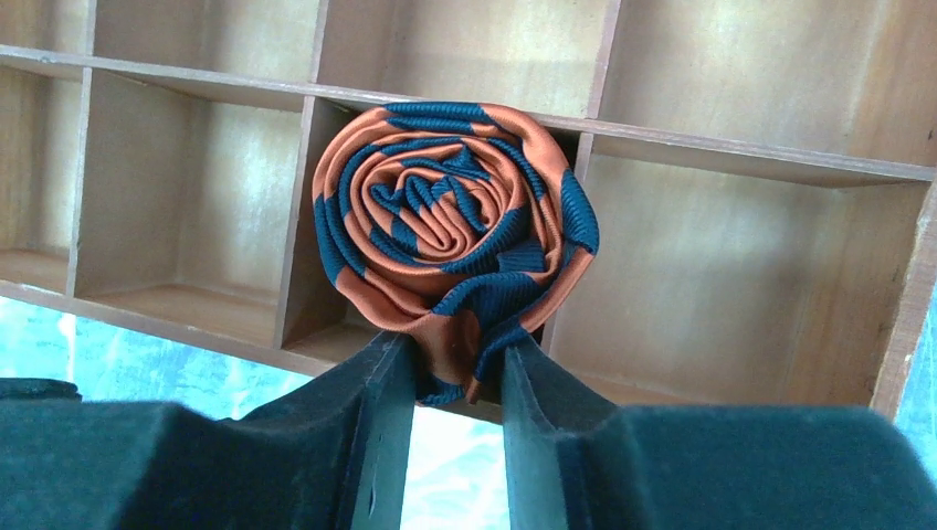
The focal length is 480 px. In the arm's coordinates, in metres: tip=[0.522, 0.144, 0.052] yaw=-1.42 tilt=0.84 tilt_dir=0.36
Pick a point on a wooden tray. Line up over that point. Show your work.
Wooden tray: pixel (736, 110)
Where the gripper would land: (458, 322)
Error right in the image ≈ 0.087 m
Error up in the image ≈ 0.070 m
Image right, in the arm's axes = (cos(yaw), sin(yaw)) = (cos(-1.42), sin(-1.42)) = (0.150, -0.989)
Image up, in the arm's axes = (-sin(yaw), cos(yaw)) = (0.989, 0.150)
Move = error right × image right + error up × image up = 0.087 × (0.150, -0.989) + 0.070 × (0.989, 0.150) = (0.082, -0.076) m
Target = tip + move = (0.522, 0.144) + (0.082, -0.076) = (0.604, 0.068) m
Length of the move = √(0.082² + (-0.076)²) = 0.112 m
Lined up to begin with (within 0.02 m)? 0.112 ≥ 0.02, so no
